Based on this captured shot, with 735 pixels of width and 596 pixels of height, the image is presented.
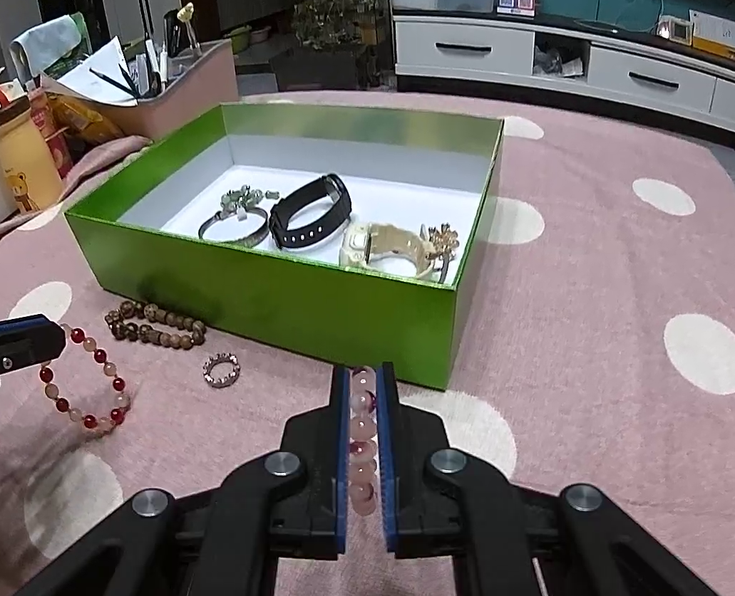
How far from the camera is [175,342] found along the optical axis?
0.259 m

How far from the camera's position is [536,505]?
0.071m

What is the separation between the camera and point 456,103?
541mm

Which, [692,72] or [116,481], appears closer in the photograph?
[116,481]

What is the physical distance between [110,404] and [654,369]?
1.081ft

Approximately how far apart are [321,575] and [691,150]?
0.598m

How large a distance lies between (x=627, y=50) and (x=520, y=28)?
1.518 feet

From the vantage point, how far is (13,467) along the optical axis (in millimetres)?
190

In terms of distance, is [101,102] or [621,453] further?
[101,102]

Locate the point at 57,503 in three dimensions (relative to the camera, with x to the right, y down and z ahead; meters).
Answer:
(-0.170, 0.118, 0.178)

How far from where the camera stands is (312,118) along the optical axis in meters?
0.369

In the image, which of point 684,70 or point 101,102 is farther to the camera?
point 684,70

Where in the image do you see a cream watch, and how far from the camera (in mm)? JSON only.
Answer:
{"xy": [388, 245], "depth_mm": 302}

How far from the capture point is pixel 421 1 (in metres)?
1.526

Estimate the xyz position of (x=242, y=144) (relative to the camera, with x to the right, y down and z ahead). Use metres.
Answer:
(-0.127, -0.155, 0.415)

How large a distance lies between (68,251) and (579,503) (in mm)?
441

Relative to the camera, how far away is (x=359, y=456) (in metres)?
0.122

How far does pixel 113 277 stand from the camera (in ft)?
0.932

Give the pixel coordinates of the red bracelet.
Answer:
(85, 384)
